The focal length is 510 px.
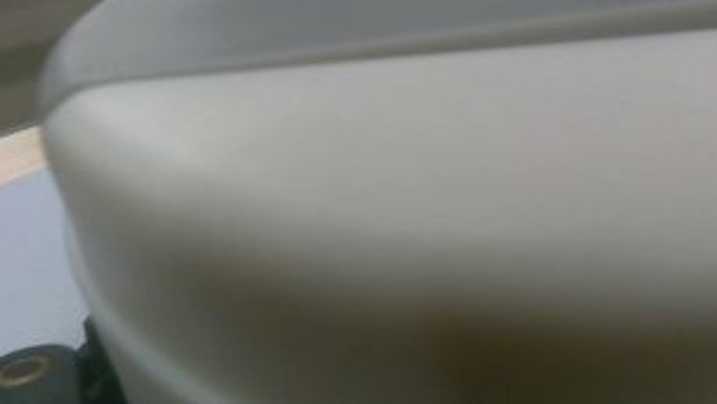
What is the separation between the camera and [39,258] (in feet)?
0.636

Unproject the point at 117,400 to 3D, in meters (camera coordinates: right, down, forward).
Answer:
(-0.036, 0.029, 0.076)

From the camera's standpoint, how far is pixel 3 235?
20.6cm

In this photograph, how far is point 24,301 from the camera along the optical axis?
176 mm

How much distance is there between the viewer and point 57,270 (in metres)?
0.188

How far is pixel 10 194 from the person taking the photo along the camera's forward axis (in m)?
0.228

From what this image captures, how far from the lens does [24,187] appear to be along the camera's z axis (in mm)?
233

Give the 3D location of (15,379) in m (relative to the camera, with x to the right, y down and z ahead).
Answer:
(-0.045, 0.023, 0.069)

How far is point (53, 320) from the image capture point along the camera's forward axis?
0.552ft

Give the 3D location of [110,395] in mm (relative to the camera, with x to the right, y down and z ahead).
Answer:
(-37, 29, 76)

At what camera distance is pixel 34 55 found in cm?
121.9

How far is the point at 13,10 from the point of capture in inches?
45.68
